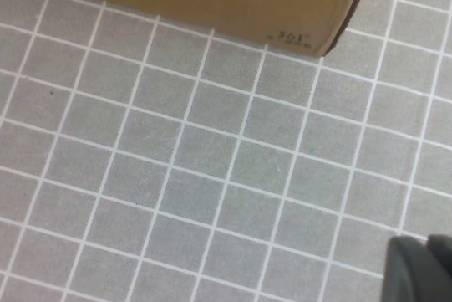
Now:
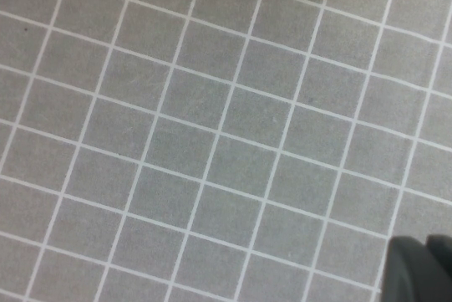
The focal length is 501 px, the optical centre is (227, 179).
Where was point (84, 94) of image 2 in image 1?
[104, 149]
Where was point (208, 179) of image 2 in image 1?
[218, 225]
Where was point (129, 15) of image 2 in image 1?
[145, 78]
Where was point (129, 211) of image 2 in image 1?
[145, 256]
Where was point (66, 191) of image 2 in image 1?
[87, 239]
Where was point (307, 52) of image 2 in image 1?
[306, 107]
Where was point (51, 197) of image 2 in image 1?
[73, 244]
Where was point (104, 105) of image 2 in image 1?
[122, 159]
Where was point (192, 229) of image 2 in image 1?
[203, 272]
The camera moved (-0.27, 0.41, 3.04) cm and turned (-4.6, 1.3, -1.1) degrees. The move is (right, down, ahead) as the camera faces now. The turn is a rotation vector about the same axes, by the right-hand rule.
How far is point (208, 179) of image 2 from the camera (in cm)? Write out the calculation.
In image 1: (218, 225)
Lens distortion: small
Without the rotation = (218, 225) rotated by (4.6, -1.3, 1.1) degrees = (206, 184)
Shift in y = 184 − 179 = 5 px, too small to triangulate
Depth ≈ 37.7 cm
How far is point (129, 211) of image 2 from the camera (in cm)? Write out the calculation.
In image 1: (145, 256)
Lens distortion: small
Without the rotation = (145, 256) rotated by (4.6, -1.3, 1.1) degrees = (133, 214)
Shift in x = 133 − 129 = 4 px, too small to triangulate
Depth ≈ 37.3 cm
